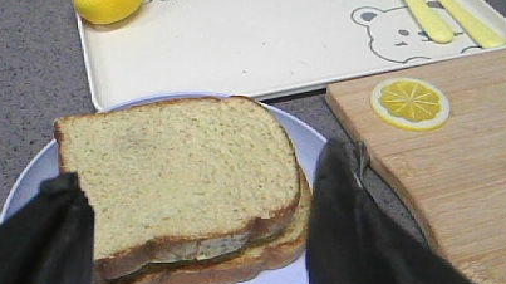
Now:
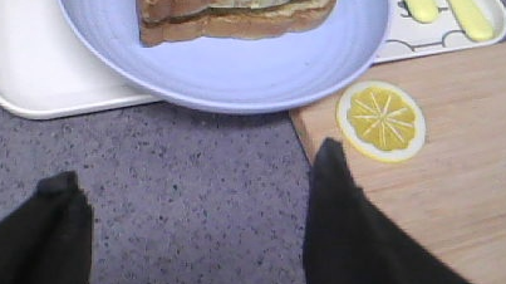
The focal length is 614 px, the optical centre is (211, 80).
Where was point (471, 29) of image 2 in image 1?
[485, 42]
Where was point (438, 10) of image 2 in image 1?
[455, 34]
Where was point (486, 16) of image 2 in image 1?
[497, 34]
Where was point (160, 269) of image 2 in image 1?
hidden
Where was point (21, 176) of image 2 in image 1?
hidden
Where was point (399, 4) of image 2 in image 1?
[420, 34]
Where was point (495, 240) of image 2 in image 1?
out of view
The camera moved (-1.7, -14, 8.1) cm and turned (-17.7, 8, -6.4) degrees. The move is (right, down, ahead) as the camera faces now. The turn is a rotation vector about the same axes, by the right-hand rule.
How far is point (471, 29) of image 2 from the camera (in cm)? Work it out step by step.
Match in image 1: (485, 42)
Lens distortion: small
Corrected for the turn = (485, 42) rotated by (17.7, -8, 6.4) degrees = (414, -124)
Shift in y = -124 - 29 = -153 px
Pixels from centre = -124 - 80 = -204 px
Depth = (focal length * move down - pixels from centre * move ahead) / shift = (614 * (-14) - (-204) * 8.1) / (-153) = (-8596 - (-1652.4)) / (-153) = -6943.6 / (-153) = 45.4 cm
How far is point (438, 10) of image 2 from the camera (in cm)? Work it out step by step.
Match in image 1: (455, 34)
Lens distortion: small
Corrected for the turn = (455, 34) rotated by (17.7, -8, 6.4) degrees = (387, -136)
Shift in y = -136 - 10 = -146 px
Pixels from centre = -136 - 80 = -216 px
Depth = (focal length * move down - pixels from centre * move ahead) / shift = (614 * (-14) - (-216) * 8.1) / (-146) = (-8596 - (-1749.6)) / (-146) = -6846.4 / (-146) = 46.9 cm
